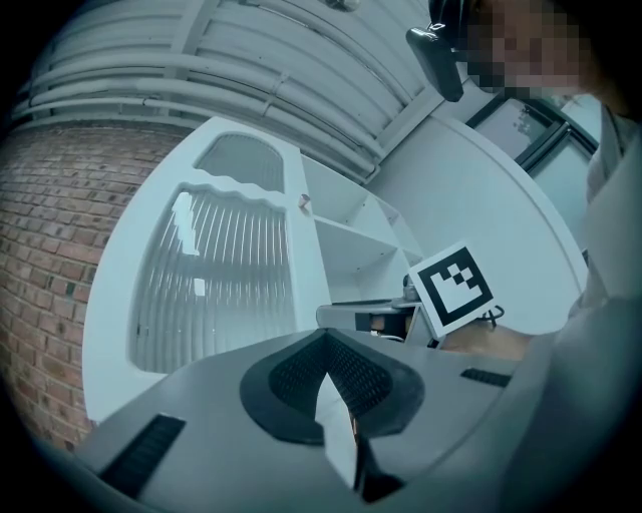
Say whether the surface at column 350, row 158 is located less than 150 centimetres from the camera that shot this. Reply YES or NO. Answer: YES
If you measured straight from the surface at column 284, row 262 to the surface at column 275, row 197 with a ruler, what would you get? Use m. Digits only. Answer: 0.127
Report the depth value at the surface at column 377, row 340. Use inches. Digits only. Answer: 3.3
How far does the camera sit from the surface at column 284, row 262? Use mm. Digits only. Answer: 224
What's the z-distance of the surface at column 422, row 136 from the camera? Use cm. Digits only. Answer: 99.4
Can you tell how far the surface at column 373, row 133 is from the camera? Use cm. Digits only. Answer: 124.4
